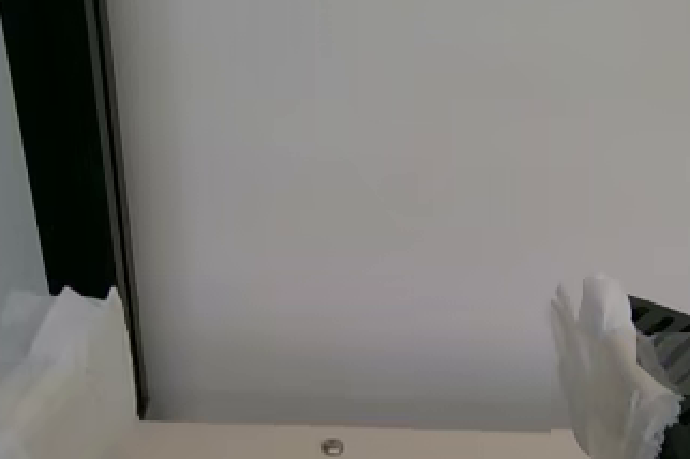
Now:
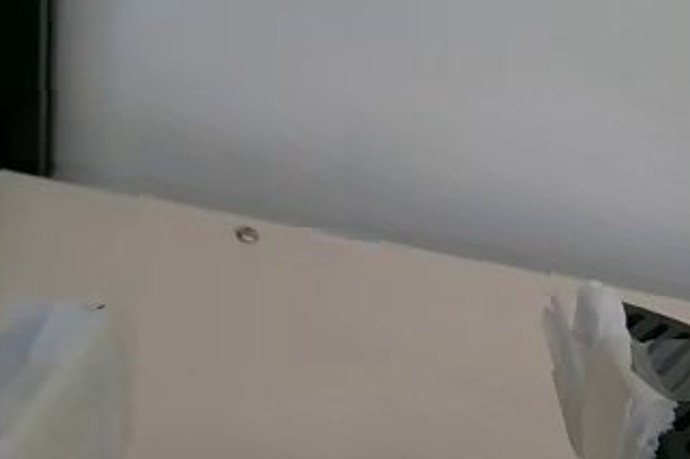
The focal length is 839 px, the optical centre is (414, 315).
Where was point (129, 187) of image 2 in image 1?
[223, 420]
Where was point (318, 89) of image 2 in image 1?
[386, 311]
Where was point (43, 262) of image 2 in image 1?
out of view
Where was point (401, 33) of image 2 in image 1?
[458, 250]
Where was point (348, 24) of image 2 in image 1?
[406, 251]
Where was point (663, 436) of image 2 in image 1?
on the gripper
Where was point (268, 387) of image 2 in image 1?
out of view
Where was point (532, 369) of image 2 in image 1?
out of view
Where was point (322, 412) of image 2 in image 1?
out of view
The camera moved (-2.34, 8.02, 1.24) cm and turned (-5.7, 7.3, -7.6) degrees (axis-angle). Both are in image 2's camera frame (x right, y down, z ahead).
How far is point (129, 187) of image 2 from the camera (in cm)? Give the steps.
In image 1: (223, 420)
Lens distortion: small
Corrected for the turn = (223, 420) rotated by (5.7, -7.3, 7.6) degrees = (101, 304)
Disparity in y = 304 − 187 = 117 px
Pixels from centre = 304 − 315 = -11 px
Depth = (focal length × move down − pixels from centre × move ahead) / disparity = (839 × 8.02 − (-11) × 1.24) / 117 = (6728.78 − (-13.64)) / 117 = 6742.42 / 117 = 57.6 cm
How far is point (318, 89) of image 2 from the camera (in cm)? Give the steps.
In image 1: (386, 311)
Lens distortion: small
Corrected for the turn = (386, 311) rotated by (5.7, -7.3, 7.6) degrees = (284, 216)
Disparity in y = 216 − 89 = 127 px
Pixels from centre = 216 − 315 = -99 px
Depth = (focal length × move down − pixels from centre × move ahead) / disparity = (839 × 8.02 − (-99) × 1.24) / 127 = (6728.78 − (-122.76)) / 127 = 6851.54 / 127 = 53.9 cm
